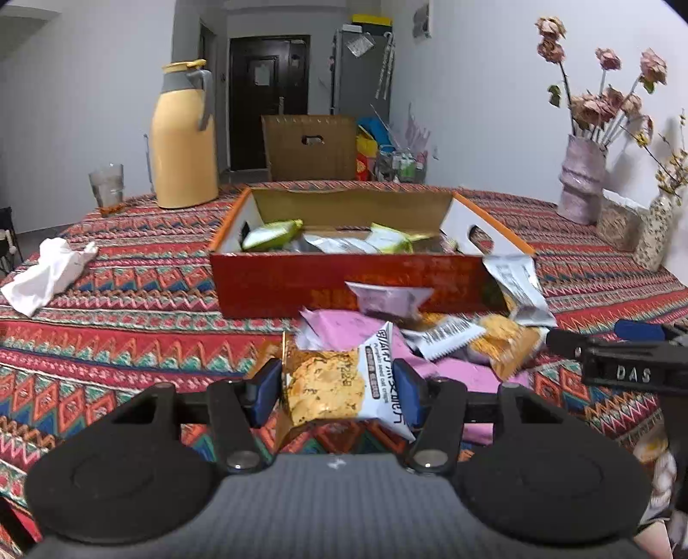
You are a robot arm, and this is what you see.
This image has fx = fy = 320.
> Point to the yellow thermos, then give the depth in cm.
column 183, row 138, 52.0 cm
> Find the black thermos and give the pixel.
no black thermos in this image
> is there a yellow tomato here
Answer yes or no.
no
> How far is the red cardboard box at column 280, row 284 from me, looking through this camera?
27.3 cm
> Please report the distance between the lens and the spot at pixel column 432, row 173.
196.2 cm
